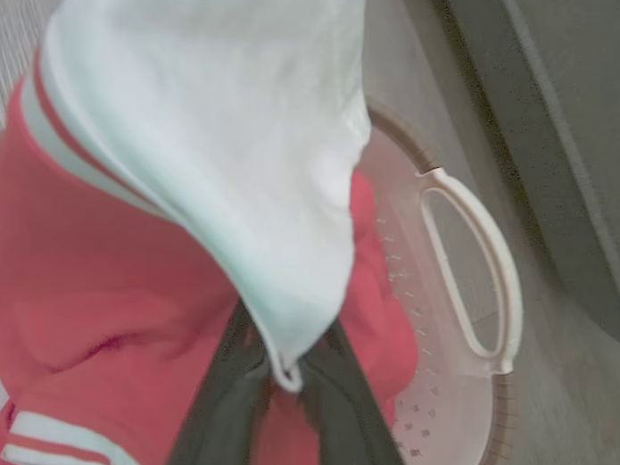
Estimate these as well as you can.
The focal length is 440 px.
How far off is the surface at x=402, y=261 from the surface at x=547, y=401, in centimetres?
=> 29.4
How long would a straight line from the surface at x=462, y=379 to the surface at x=416, y=261 be, in centimetres?
=> 7.2
i need the depth for the surface at x=462, y=379
Measure in centimetres.
=> 25.0
